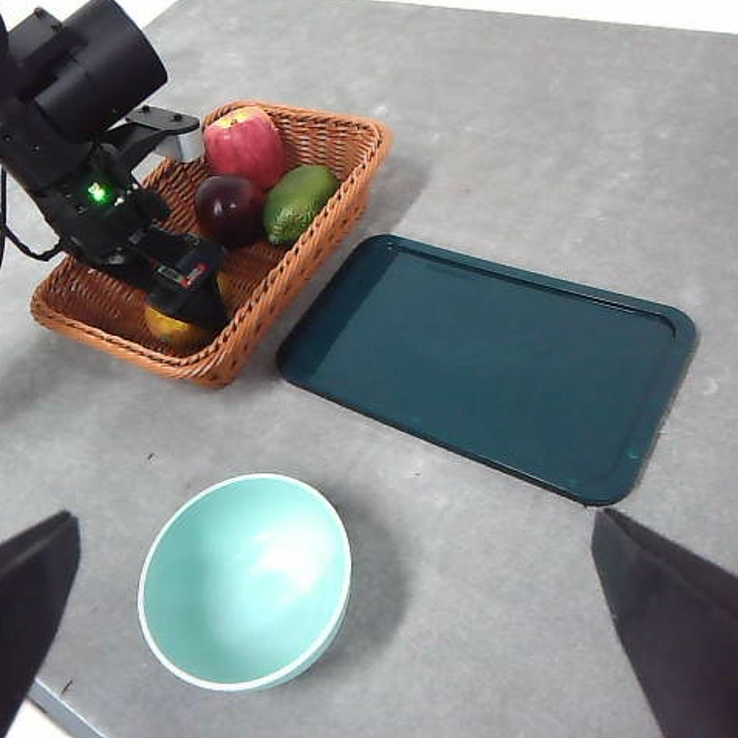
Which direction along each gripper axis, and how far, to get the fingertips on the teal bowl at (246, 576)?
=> left: 5.5 centimetres; down: 20.6 centimetres; forward: 25.0 centimetres
